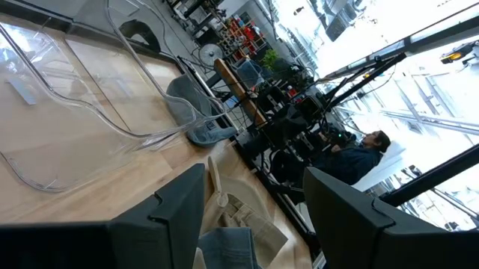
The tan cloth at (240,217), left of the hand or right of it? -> left
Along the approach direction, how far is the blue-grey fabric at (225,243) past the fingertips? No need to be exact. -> 15cm
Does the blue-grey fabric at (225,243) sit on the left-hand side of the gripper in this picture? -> yep
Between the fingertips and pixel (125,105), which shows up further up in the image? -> pixel (125,105)
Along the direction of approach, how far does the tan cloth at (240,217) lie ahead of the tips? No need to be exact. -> 28cm
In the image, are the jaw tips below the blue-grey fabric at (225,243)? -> nope
